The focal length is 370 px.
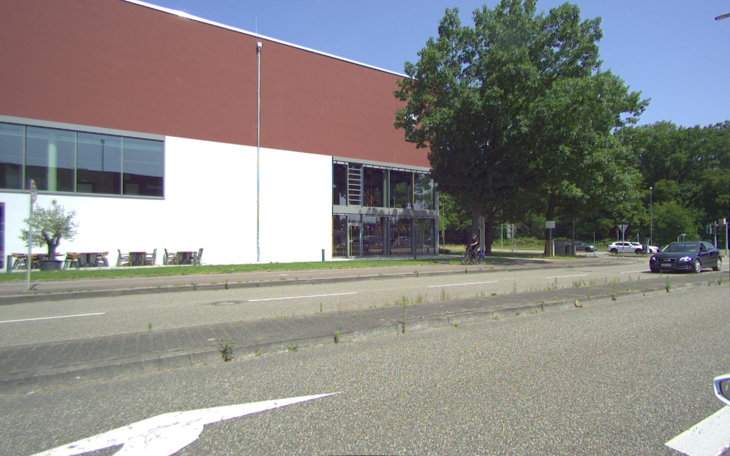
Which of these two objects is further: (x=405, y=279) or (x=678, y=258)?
(x=678, y=258)

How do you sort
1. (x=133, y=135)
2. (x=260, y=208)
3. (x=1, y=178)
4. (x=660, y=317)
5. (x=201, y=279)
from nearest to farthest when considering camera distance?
(x=660, y=317) < (x=201, y=279) < (x=133, y=135) < (x=260, y=208) < (x=1, y=178)

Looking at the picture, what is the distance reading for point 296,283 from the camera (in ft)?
43.2

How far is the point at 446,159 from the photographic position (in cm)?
2348

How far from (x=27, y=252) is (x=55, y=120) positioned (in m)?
6.95

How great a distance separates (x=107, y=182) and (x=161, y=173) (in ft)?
47.8

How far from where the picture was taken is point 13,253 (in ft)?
59.0

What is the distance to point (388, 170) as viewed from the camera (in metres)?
34.2

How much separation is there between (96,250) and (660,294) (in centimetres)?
2420

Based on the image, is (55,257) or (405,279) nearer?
(405,279)

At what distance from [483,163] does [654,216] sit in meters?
61.2

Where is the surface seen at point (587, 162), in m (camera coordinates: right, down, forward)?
(12.86, -3.87, 21.94)

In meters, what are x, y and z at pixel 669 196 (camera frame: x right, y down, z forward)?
(62.66, -6.86, 77.76)

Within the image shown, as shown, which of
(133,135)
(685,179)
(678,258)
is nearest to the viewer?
(678,258)

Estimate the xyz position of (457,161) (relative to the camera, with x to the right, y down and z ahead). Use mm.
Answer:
(5533, -4064, 22949)

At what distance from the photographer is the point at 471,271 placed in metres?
17.2

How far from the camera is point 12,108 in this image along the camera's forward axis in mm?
18381

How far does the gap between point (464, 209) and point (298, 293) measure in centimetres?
3123

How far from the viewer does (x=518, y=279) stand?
1296 centimetres

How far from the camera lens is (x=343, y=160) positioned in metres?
27.6

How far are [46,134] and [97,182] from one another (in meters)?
13.9

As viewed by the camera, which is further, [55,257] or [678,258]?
[55,257]

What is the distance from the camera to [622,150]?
3814cm
